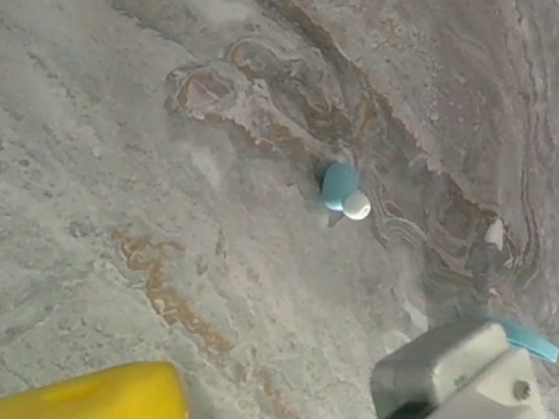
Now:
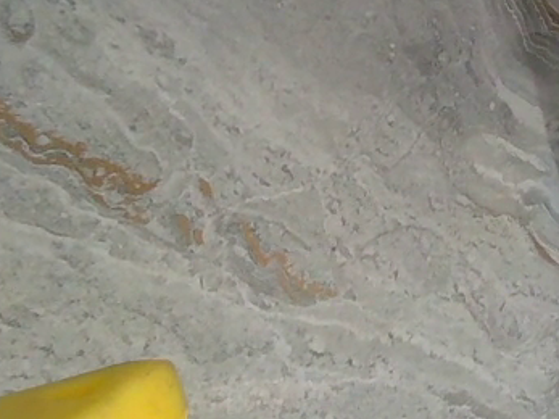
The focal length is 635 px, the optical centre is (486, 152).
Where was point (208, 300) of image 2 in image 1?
[240, 413]
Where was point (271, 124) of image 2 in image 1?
[290, 319]
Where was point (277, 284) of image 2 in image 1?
[273, 408]
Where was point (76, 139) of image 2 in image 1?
[208, 321]
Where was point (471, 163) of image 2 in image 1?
[383, 347]
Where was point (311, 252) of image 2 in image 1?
[293, 391]
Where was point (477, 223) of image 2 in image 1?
hidden
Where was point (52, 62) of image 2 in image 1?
[210, 283]
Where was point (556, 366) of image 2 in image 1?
out of view
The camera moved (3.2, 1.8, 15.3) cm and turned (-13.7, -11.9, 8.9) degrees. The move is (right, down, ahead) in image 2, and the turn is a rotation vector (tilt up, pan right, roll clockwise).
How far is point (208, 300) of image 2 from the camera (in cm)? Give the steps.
In image 1: (240, 413)
Lens distortion: small
Without the rotation = (240, 413) rotated by (13.7, 11.9, -8.9) degrees = (420, 261)
Parallax in x = 420 - 208 = 212 px
Pixels from centre = 420 - 486 = -66 px
Depth = (focal length * move right - pixels from centre * move ahead) / parallax = (635 * 3.2 - (-66) * 15.3) / 212 = (2032 - (-1009.8)) / 212 = 3041.8 / 212 = 14.3 cm
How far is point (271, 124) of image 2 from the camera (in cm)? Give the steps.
In image 1: (290, 319)
Lens distortion: small
Without the rotation = (290, 319) rotated by (13.7, 11.9, -8.9) degrees = (447, 177)
Parallax in x = 447 - 271 = 176 px
Pixels from centre = 447 - 486 = -39 px
Depth = (focal length * move right - pixels from centre * move ahead) / parallax = (635 * 3.2 - (-39) * 15.3) / 176 = (2032 - (-596.7)) / 176 = 2628.7 / 176 = 14.9 cm
